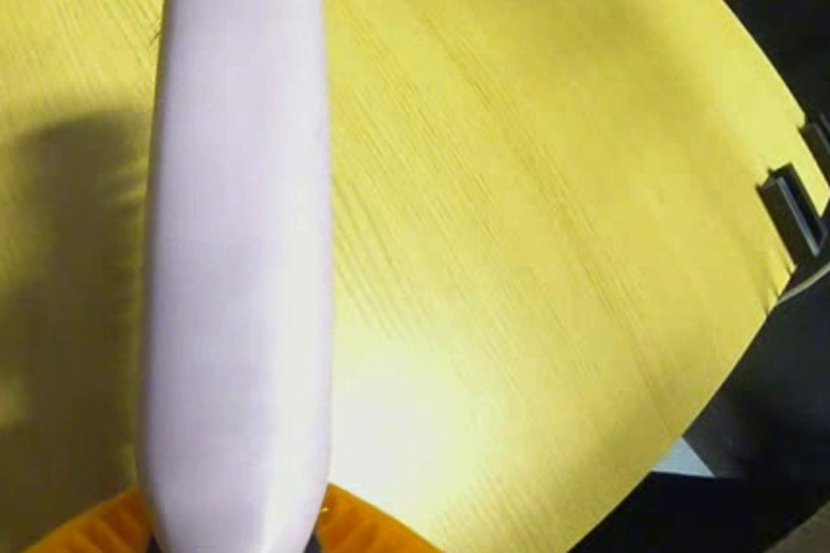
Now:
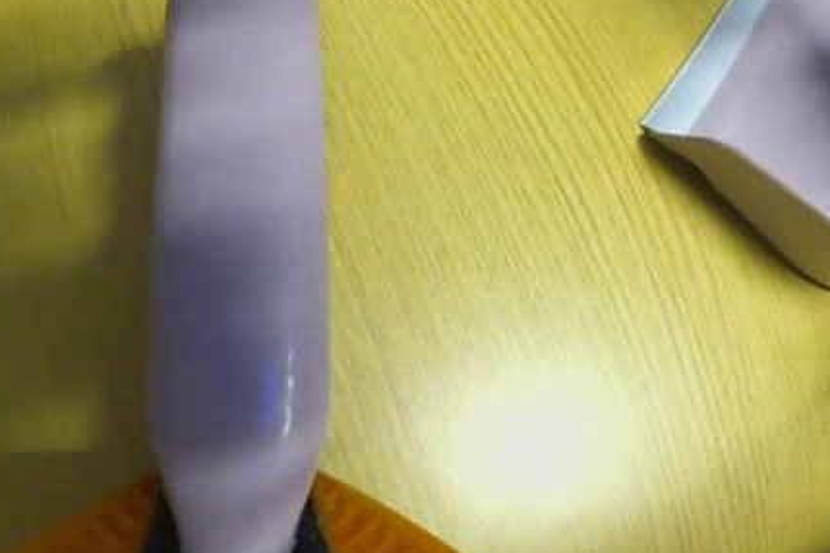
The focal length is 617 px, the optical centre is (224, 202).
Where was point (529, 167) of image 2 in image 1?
hidden
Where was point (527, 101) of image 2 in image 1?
hidden
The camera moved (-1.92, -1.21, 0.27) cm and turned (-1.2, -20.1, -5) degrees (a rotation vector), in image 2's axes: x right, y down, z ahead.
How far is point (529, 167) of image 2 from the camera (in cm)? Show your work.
Same point in image 1: hidden, so can't triangulate
Depth by eye ≈ 19.5 cm
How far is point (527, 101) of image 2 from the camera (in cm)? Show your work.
Same point in image 1: hidden, so can't triangulate
Depth by eye ≈ 20.2 cm
